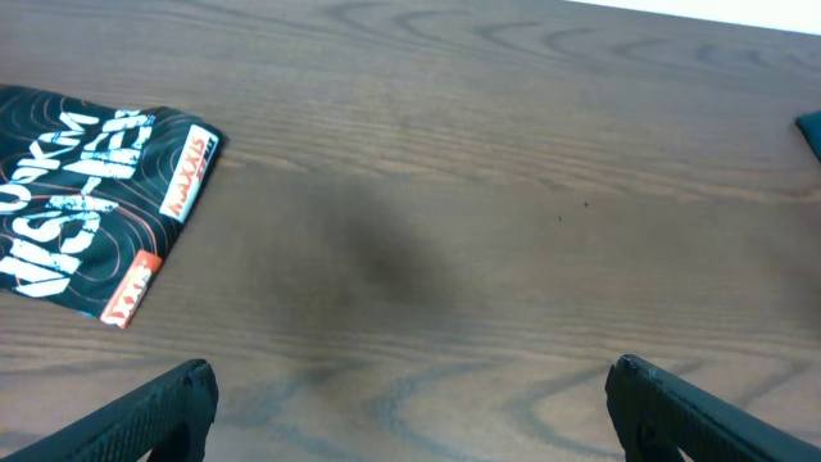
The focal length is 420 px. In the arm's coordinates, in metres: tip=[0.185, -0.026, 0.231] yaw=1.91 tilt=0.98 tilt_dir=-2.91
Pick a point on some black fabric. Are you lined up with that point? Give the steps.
Black fabric: at (107, 167)
Spot straight below the gripper: (357, 438)
Gap right in the image ≈ -0.222 m
Gap up in the image ≈ 0.192 m
Image right, in the arm's axes = (cos(yaw), sin(yaw)) = (cos(1.91), sin(1.91)) = (-0.333, 0.943)
Image up, in the arm's axes = (-sin(yaw), cos(yaw)) = (-0.943, -0.333)
Move = gap right · image right + gap up · image up = -0.222 · (-0.333, 0.943) + 0.192 · (-0.943, -0.333) = (-0.107, -0.273) m
Target = tip + move = (0.185, -0.026) + (-0.107, -0.273) = (0.078, -0.299) m
Distance to move = √((-0.107)² + (-0.273)²) = 0.293 m
Lined up (within 0.02 m)? 0.293 ≥ 0.02, so no
